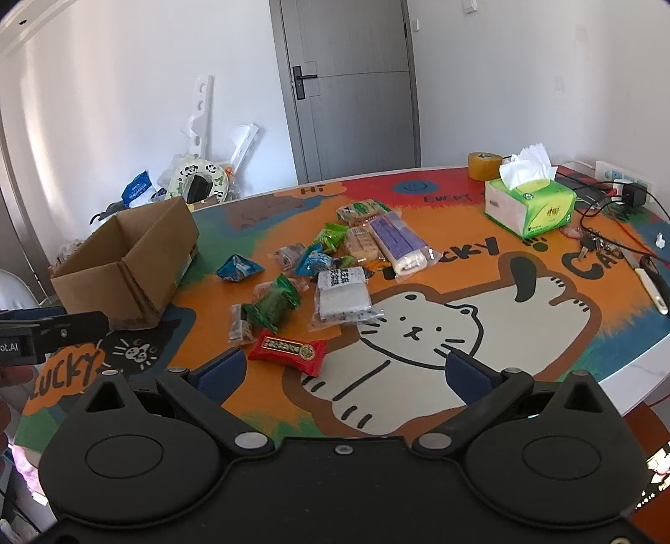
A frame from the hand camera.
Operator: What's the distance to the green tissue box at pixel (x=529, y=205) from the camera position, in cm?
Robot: 37.4 cm
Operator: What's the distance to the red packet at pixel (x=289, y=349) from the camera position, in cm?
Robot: 27.1 cm
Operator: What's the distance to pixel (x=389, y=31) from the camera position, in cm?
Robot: 158.7 cm
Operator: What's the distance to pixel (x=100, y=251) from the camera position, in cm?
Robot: 40.8 cm
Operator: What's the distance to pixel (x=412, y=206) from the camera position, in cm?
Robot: 53.9 cm
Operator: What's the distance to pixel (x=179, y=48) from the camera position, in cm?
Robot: 143.4 cm
